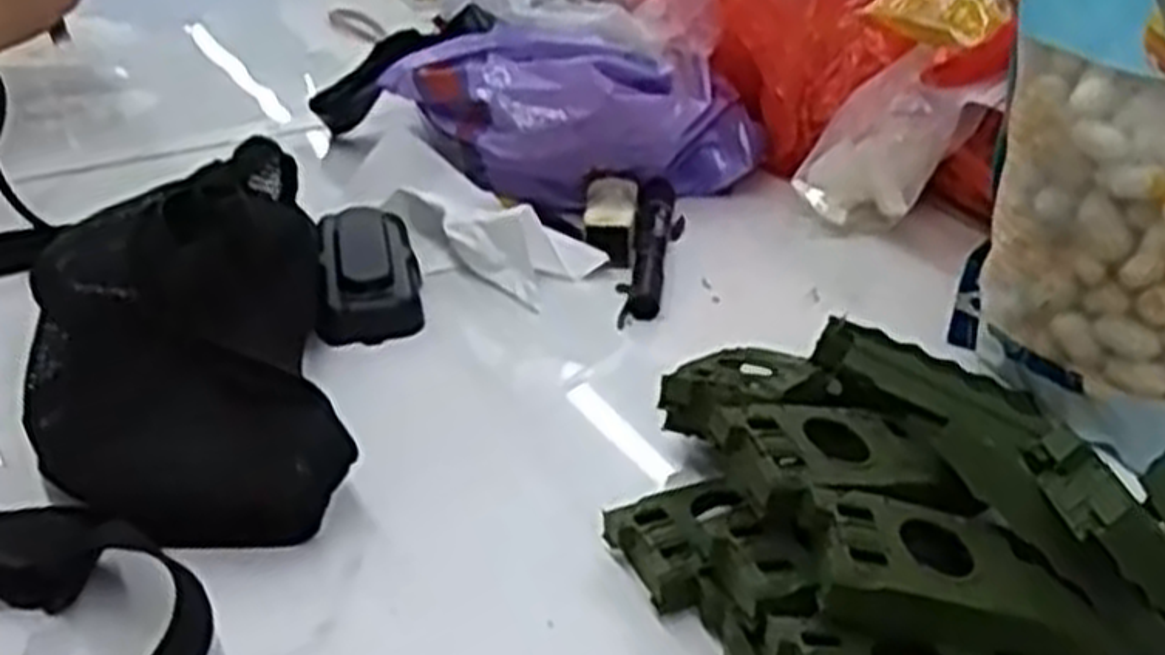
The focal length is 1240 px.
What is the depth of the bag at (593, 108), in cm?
72.4
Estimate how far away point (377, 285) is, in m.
0.615
